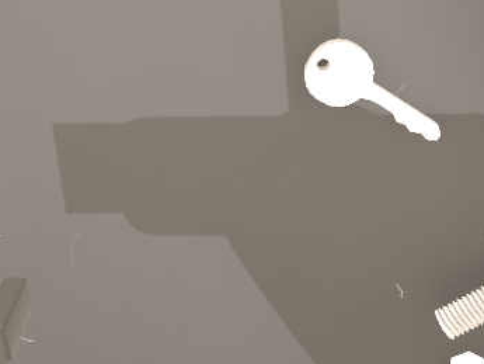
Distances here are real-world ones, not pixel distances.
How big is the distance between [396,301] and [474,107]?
0.08 meters

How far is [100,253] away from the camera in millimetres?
245

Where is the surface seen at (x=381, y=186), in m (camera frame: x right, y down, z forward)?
(0.049, 0.001, 0.229)

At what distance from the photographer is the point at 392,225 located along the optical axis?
0.24 metres

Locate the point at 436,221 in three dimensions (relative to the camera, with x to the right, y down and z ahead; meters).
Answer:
(0.069, 0.014, 0.236)

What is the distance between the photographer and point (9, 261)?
0.25m

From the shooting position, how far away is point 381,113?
0.707 ft

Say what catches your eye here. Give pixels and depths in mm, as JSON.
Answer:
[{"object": "key", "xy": [356, 83], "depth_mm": 206}]

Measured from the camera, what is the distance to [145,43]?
204 millimetres

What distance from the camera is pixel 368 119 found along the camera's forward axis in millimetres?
216

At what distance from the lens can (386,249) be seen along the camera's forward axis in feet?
0.79

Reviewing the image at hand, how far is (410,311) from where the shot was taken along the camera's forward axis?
256 millimetres
